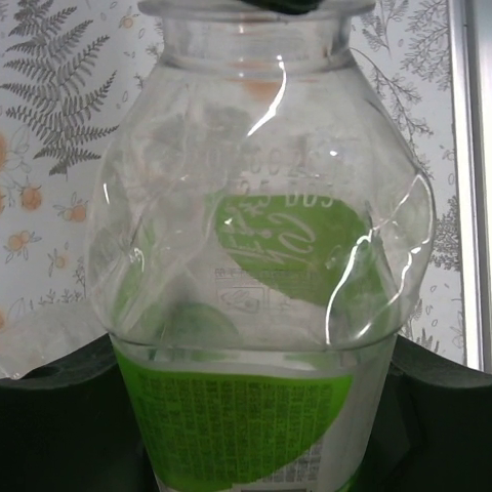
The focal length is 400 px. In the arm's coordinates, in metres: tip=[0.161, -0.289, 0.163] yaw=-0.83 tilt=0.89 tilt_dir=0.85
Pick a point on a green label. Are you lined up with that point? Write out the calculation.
Green label: pixel (217, 431)
Going straight down, the gripper lands at: (285, 274)
Gap right in the image ~ 0.006 m (measured in the arm's xy plane; from this camera angle, the point appears left of the landing spot)
Gap up in the image ~ -0.013 m
Image right, in the arm's axes = (cos(yaw), sin(yaw)) = (cos(-0.83), sin(-0.83)) = (0.675, -0.738)
Image up, in the arm's axes = (-sin(yaw), cos(yaw)) = (0.738, 0.675)
Move = gap right * image right + gap up * image up = 0.006 * (0.675, -0.738) + (-0.013) * (0.738, 0.675) = (-0.006, -0.013) m
Target = tip + move = (0.161, -0.289) + (-0.006, -0.013) = (0.155, -0.302) m
Length of the move = sqrt((-0.006)**2 + (-0.013)**2) = 0.014 m
Lined up (within 0.02 m)? 0.014 < 0.02, so yes
